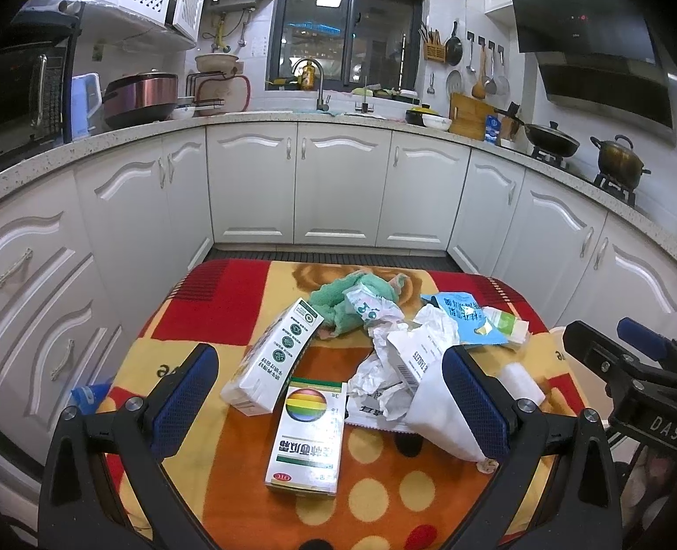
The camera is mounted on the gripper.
Question: please estimate depth for point (270,143)
(Unit: centimetres) Number only.
Answer: 115.0

Question: What distance is there between the green-marked carton seen at (275,354) and the rainbow-printed box seen at (308,431)? (Unit: centimetres) Number only.
Answer: 7.0

Question: Where along the depth axis is point (171,119), counting from the camera? (Unit: centimetres) Number only.
Answer: 109.6

